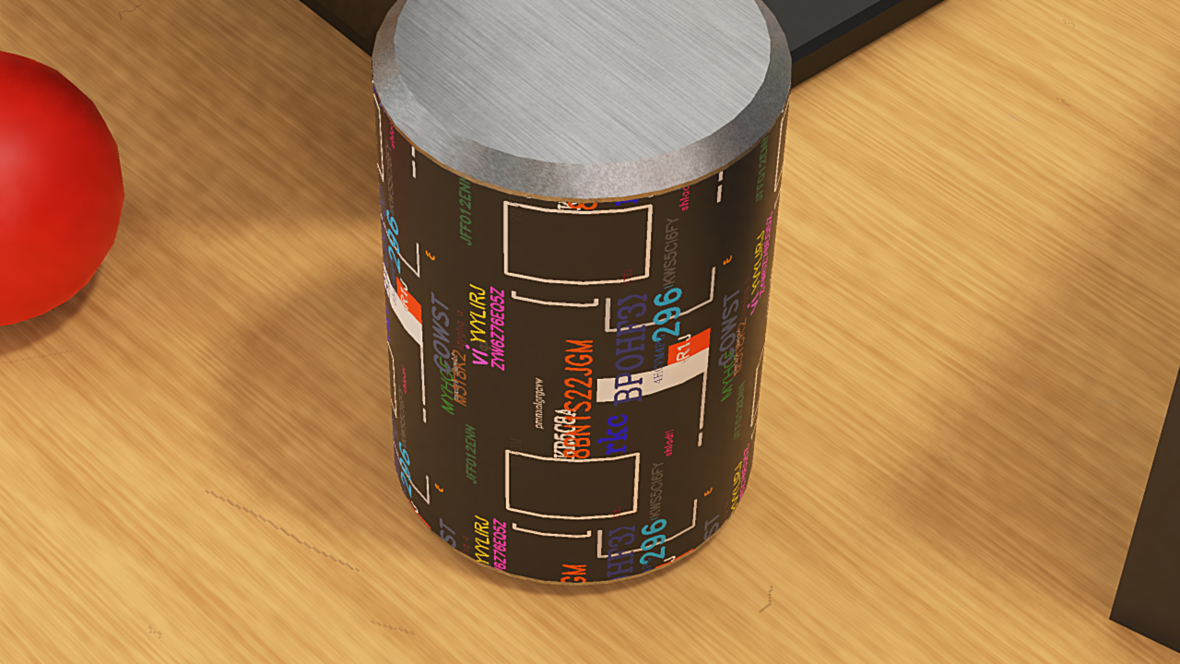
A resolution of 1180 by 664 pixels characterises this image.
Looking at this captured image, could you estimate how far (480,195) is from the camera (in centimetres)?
40.4

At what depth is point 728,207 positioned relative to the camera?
0.414 meters

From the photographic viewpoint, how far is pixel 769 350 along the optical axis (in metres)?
0.523

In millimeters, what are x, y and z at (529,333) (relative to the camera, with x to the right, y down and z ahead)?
(-11, 0, 423)

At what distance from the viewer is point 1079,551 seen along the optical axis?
0.485 metres

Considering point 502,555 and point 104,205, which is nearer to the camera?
point 502,555

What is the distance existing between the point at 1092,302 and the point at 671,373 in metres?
0.141

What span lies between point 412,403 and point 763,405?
0.290ft

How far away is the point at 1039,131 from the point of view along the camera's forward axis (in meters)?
0.577

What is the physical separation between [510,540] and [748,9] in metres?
0.113

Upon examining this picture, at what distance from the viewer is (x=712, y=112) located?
0.409 m

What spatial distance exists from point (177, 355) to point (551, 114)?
145mm

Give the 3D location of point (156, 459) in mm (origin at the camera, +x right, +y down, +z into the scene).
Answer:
(-90, 26, 498)

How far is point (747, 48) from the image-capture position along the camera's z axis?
16.59 inches

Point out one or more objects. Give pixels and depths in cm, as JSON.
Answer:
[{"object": "can", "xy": [577, 271], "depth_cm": 41.1}]

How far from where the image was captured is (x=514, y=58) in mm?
418

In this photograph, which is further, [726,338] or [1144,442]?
[1144,442]

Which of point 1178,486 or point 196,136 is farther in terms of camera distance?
point 196,136
